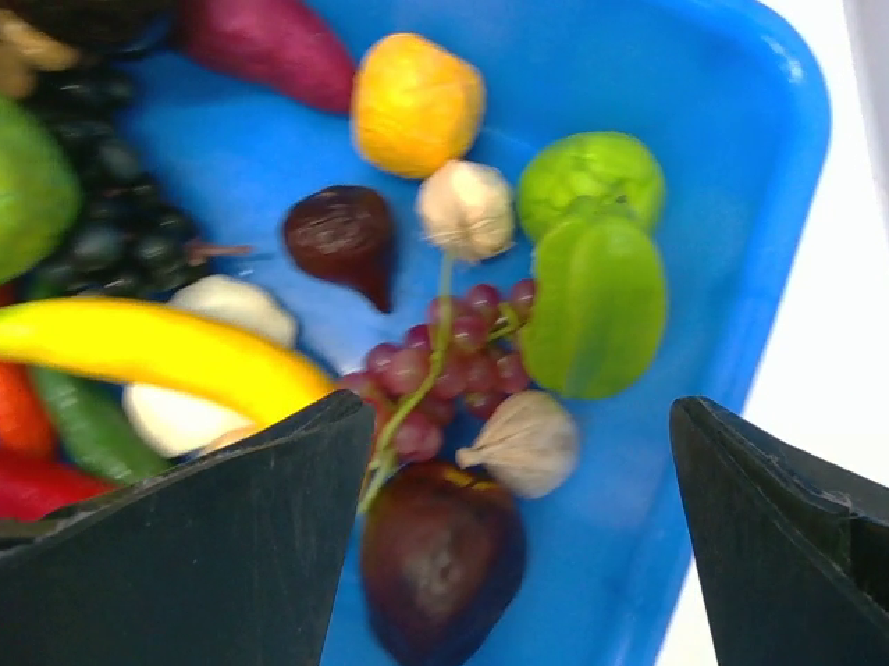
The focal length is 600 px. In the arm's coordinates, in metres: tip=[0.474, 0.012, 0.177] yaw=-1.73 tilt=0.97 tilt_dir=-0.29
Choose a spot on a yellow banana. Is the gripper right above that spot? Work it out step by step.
Yellow banana: pixel (113, 339)
Spot straight below the gripper: (471, 394)
Gap right in the image ≈ -0.128 m
Gap up in the image ≈ 0.019 m
Image right, in the arm's axes = (cos(yaw), sin(yaw)) = (cos(-1.73), sin(-1.73)) = (-0.159, -0.987)
Image up, in the arm's axes = (-sin(yaw), cos(yaw)) = (0.987, -0.159)
Move = gap right × image right + gap up × image up = -0.128 × (-0.159, -0.987) + 0.019 × (0.987, -0.159) = (0.039, 0.123) m
New position = tip + move = (0.474, 0.012) + (0.039, 0.123) = (0.513, 0.135) m
Length of the move = √(0.039² + 0.123²) = 0.129 m
Lined up (within 0.02 m)? 0.129 ≥ 0.02, so no
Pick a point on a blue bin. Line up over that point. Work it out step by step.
Blue bin: pixel (690, 72)
Spot straight below the gripper: (471, 394)
Gap right in the image ≈ 0.078 m
Gap up in the image ≈ 0.127 m
Image right, in the arm's axes = (cos(yaw), sin(yaw)) = (cos(-1.73), sin(-1.73)) = (-0.159, -0.987)
Image up, in the arm's axes = (-sin(yaw), cos(yaw)) = (0.987, -0.159)
Move = gap right × image right + gap up × image up = 0.078 × (-0.159, -0.987) + 0.127 × (0.987, -0.159) = (0.113, -0.097) m
New position = tip + move = (0.474, 0.012) + (0.113, -0.097) = (0.587, -0.085) m
Length of the move = √(0.113² + (-0.097)²) = 0.149 m
Lined up already (within 0.02 m)? 0.149 ≥ 0.02, so no
